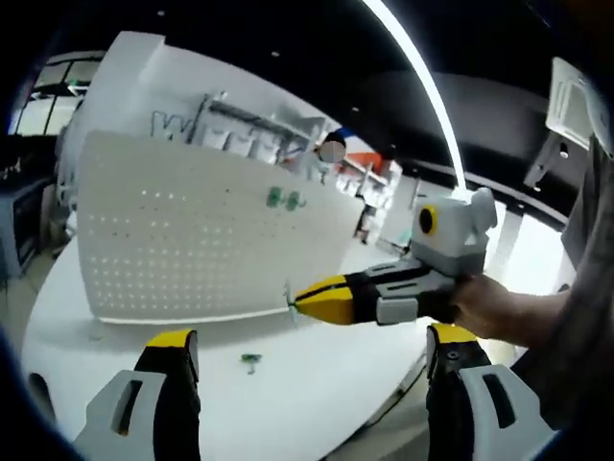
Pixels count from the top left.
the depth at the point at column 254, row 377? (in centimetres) The depth is 31.2 centimetres.
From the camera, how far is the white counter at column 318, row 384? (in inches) That's 13.3 inches.
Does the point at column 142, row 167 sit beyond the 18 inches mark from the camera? No
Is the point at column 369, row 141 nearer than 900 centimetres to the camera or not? Yes
